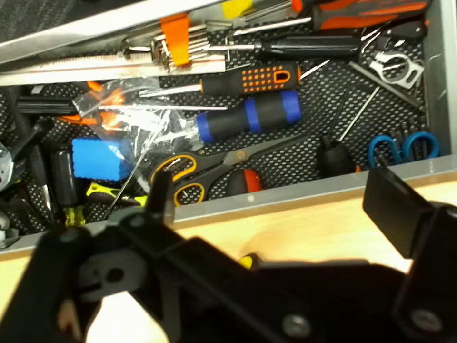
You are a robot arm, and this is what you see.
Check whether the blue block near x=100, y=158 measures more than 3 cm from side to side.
yes
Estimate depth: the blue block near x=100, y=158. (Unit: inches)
15.4 in
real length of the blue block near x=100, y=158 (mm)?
70 mm
